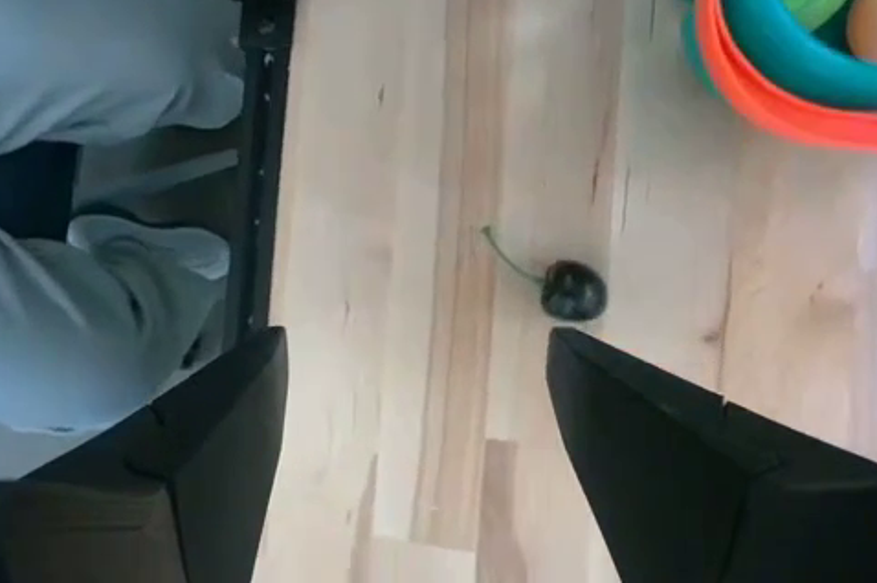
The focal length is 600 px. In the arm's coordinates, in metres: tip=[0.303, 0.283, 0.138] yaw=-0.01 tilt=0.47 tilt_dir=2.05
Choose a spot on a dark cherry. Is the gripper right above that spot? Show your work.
Dark cherry: at (569, 292)
Spot straight below the gripper: (485, 316)
Error right in the picture ≈ 0.033 m
Error up in the picture ≈ 0.010 m
Picture right, in the arm's axes = (cos(yaw), sin(yaw)) = (cos(-0.01), sin(-0.01)) = (1.000, -0.010)
Picture up, in the arm's axes = (-sin(yaw), cos(yaw)) = (0.010, 1.000)
Move = error right × picture right + error up × picture up = 0.033 × (1.000, -0.010) + 0.010 × (0.010, 1.000) = (0.033, 0.010) m
Target = tip + move = (0.303, 0.283) + (0.033, 0.010) = (0.336, 0.293) m
Length of the move = √(0.033² + 0.010²) = 0.034 m
Lined up (within 0.02 m)? 0.034 ≥ 0.02, so no
